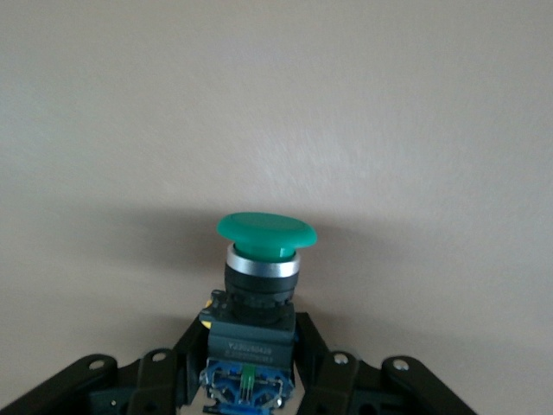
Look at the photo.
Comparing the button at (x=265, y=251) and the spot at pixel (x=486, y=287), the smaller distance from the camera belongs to the button at (x=265, y=251).
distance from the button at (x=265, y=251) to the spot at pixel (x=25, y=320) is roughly 15 centimetres
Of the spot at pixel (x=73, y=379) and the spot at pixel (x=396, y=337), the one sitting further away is the spot at pixel (x=396, y=337).
